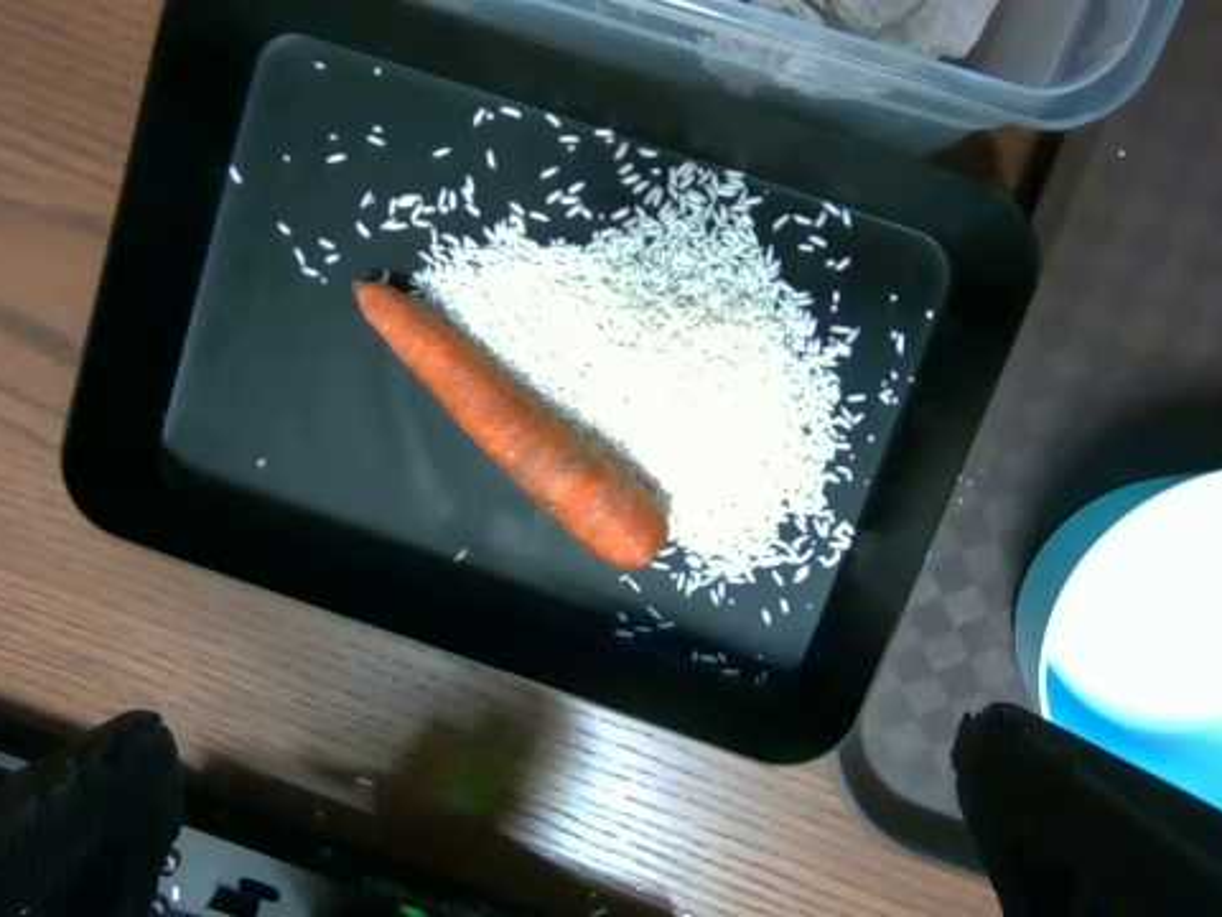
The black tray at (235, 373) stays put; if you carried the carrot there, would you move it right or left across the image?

left

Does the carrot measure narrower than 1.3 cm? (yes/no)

no

